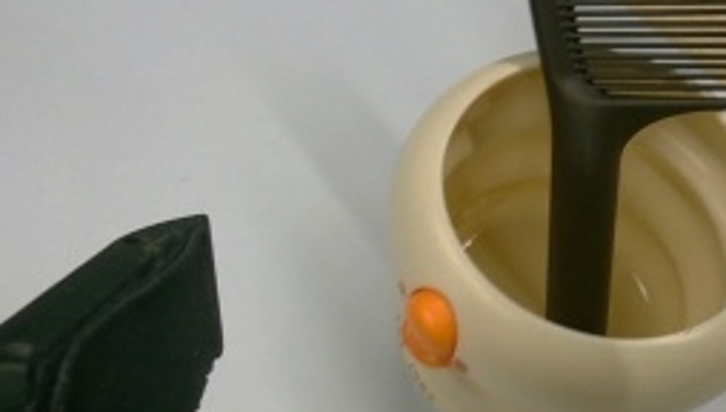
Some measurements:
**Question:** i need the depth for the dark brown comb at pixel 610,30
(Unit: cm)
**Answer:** 13.9 cm

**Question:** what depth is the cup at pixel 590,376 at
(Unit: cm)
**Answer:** 12.5 cm

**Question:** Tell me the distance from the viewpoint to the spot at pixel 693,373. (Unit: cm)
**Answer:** 12.4 cm

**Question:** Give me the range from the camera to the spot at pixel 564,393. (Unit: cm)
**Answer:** 12.8 cm

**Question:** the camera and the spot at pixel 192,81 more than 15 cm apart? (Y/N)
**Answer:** Y

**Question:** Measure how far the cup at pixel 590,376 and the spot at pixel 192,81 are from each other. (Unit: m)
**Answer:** 0.233 m

